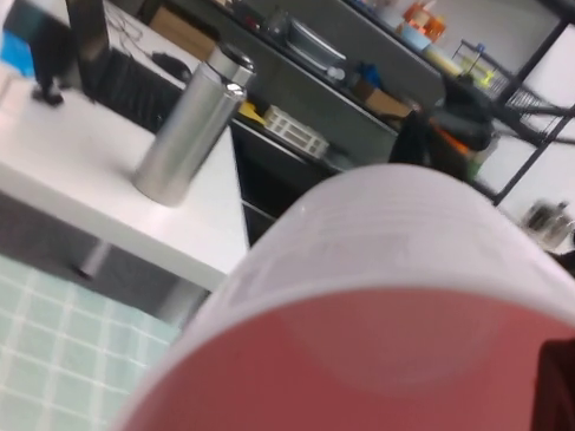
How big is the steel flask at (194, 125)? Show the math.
Physical span ≈ 25.2 cm
Edge pixels: (151, 199), (239, 51)
Span in pixels = sqrt((239 - 151)^2 + (199 - 51)^2) = 172 px
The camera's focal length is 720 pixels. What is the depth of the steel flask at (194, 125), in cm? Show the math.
Distance from the camera = focal length * physical span / span in pixels = 720 * 25.2 / 172 = 105.5 cm
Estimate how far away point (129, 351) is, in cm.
71.0
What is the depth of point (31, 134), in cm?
98.9
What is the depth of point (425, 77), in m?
2.848
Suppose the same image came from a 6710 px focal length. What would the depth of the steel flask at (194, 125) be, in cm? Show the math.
Distance from the camera = focal length * physical span / span in pixels = 6710 * 25.2 / 172 = 983.1 cm
